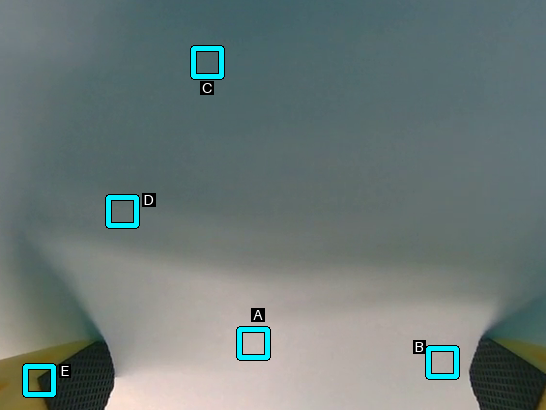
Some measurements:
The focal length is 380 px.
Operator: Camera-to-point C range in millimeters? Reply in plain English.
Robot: 61 millimeters.
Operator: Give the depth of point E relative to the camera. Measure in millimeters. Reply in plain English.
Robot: I'd estimate 69 millimeters.
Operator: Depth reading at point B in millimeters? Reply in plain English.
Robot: 90 millimeters or so.
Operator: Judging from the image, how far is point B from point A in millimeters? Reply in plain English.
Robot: Roughly 47 millimeters in a straight line.
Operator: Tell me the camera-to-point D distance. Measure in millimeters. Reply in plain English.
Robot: 74 millimeters from the camera.
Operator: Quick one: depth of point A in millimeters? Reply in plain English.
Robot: About 89 millimeters.
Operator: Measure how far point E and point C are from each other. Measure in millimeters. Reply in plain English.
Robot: It comes to 64 millimeters.
